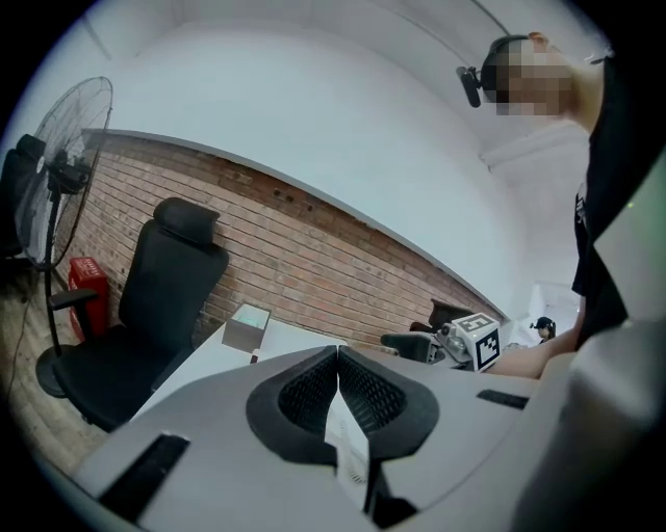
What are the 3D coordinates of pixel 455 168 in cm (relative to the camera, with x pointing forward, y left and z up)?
(94.5, -93.8, 78.7)

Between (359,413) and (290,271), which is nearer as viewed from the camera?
(359,413)

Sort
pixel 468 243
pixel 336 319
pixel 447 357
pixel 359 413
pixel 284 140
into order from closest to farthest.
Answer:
pixel 359 413 < pixel 447 357 < pixel 284 140 < pixel 336 319 < pixel 468 243

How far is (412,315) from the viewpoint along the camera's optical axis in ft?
3.462

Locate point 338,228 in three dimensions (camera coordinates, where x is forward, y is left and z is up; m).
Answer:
(0.859, -0.011, 0.222)

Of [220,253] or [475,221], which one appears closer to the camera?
[220,253]

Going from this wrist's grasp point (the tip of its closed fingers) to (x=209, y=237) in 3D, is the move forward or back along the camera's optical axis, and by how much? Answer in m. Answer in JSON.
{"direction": "forward", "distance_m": 0.447}

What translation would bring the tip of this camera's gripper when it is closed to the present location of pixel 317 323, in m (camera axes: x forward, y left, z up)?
(0.752, 0.115, -0.267)

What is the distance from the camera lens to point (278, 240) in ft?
2.547

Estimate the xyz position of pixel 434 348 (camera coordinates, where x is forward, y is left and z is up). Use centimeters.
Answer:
(24.7, -18.2, -15.2)

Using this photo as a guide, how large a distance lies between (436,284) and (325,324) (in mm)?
899

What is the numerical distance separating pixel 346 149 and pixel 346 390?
0.937 metres

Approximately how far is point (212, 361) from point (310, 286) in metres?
0.570

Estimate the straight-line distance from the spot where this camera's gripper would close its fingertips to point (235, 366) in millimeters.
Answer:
447

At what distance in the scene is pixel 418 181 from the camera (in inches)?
33.14

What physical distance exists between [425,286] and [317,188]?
977 millimetres

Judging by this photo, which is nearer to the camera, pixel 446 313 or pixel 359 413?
pixel 359 413

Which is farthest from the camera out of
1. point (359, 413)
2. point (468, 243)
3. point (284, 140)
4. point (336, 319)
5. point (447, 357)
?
point (468, 243)

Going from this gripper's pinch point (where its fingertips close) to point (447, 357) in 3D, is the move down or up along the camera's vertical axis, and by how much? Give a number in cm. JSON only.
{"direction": "down", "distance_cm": 8.8}

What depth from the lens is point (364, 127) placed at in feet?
2.368

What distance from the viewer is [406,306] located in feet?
3.381

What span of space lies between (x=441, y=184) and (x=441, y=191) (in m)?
0.058

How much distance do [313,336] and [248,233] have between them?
25.07 inches

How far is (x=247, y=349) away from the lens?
0.440 m

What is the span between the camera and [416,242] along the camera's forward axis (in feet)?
2.827

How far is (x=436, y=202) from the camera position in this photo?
892 millimetres

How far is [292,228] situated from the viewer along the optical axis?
79.2cm
